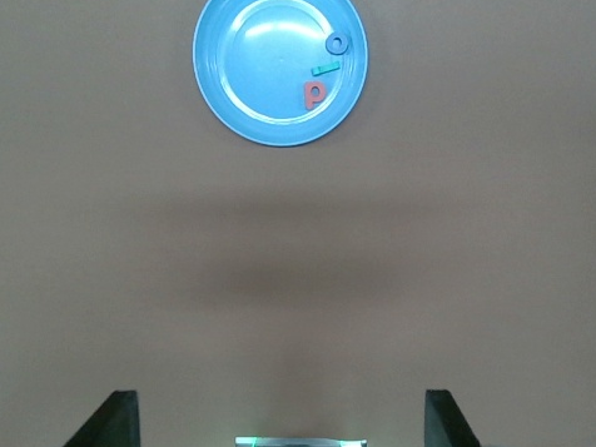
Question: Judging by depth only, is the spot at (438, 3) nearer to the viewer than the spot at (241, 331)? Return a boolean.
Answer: True

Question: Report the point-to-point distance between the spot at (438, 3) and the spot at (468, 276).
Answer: 344 mm

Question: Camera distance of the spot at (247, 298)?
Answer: 654 mm

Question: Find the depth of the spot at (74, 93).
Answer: 583 mm

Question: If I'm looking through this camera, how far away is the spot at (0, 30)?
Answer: 564 mm

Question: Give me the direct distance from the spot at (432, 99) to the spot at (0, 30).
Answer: 512 mm

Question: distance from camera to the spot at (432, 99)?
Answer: 579 mm

